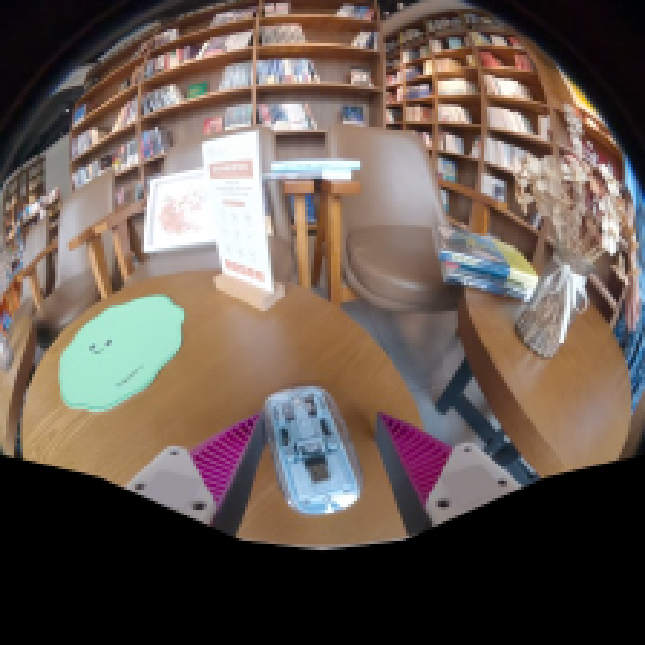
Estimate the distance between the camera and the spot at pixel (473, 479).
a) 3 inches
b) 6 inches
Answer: a
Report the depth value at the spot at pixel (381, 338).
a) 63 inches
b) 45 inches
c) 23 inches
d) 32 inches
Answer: b
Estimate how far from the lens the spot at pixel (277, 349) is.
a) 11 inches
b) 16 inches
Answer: a
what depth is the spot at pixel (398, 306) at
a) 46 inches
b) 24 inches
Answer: b
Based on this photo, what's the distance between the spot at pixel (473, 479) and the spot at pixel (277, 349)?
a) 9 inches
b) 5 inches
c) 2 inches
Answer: a
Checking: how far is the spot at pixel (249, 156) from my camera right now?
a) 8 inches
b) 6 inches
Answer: a
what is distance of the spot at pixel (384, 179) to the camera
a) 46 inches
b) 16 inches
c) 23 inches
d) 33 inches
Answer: d
